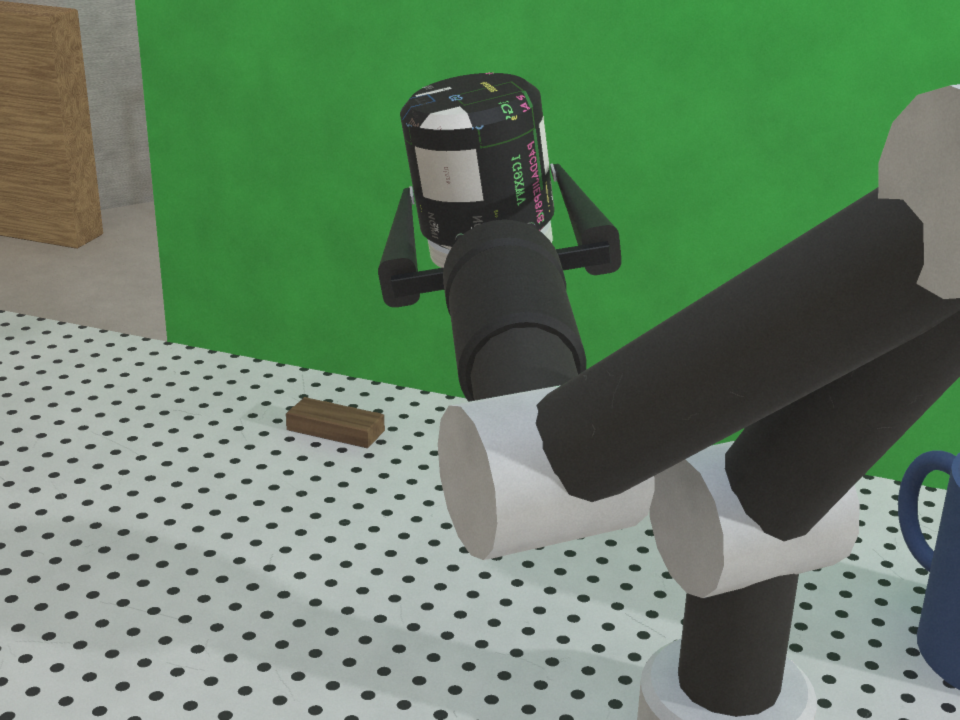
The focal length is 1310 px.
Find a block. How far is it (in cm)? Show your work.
Pixel: (335, 422)
Opposite edges: (288, 412), (382, 432)
Span in the image = sqrt((382 - 288)^2 + (432 - 412)^2) = 96 px
Physical span ≈ 6.1 cm
Distance from the camera = focal length * physical span / span in the image = 1310 * 6.1 / 96 = 83.2 cm
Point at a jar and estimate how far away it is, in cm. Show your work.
Pixel: (477, 156)
Opposite edges: (411, 178), (547, 154)
Span in the image = sqrt((547 - 411)^2 + (178 - 154)^2) = 138 px
Physical span ≈ 7.7 cm
Distance from the camera = focal length * physical span / span in the image = 1310 * 7.7 / 138 = 73.1 cm
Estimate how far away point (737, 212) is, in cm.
102.1
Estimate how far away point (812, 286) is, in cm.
38.7
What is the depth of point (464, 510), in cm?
48.4
